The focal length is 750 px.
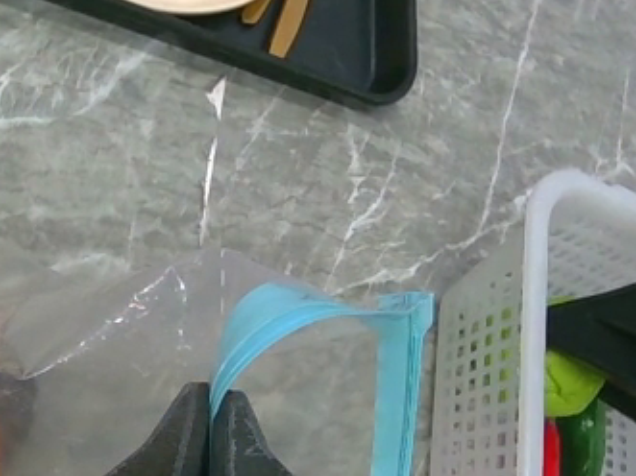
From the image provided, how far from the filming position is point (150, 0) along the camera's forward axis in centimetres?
38.9

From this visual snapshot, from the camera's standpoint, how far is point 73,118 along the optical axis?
357 millimetres

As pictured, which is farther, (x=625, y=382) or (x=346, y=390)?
(x=346, y=390)

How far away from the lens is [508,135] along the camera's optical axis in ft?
1.790

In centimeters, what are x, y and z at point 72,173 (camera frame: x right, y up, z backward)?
(-11.5, 3.0, -34.8)

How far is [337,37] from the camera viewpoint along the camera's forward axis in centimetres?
47.4

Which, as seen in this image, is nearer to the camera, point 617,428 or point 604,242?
point 604,242

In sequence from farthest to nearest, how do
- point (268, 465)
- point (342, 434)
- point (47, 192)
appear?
point (342, 434) → point (47, 192) → point (268, 465)

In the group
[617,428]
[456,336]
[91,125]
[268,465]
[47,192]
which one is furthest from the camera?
[617,428]

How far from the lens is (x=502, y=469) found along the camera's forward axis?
339mm

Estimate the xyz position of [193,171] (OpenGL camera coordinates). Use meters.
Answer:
(-0.064, 0.034, -0.387)

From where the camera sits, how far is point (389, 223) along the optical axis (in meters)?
0.456

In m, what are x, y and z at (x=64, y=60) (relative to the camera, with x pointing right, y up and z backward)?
(-0.122, 0.086, -0.362)

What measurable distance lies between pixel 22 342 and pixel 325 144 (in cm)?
21.3

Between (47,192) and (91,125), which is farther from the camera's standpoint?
(91,125)

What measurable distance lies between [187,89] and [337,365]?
167 millimetres

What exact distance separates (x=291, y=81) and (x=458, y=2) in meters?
0.180

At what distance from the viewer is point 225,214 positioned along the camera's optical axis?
15.41 inches

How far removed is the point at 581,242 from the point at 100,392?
10.72 inches

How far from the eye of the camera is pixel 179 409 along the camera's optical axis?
12.5 centimetres

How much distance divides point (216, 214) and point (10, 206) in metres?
0.104

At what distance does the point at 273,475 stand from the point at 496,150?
18.31 inches

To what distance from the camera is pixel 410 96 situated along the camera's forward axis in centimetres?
49.8
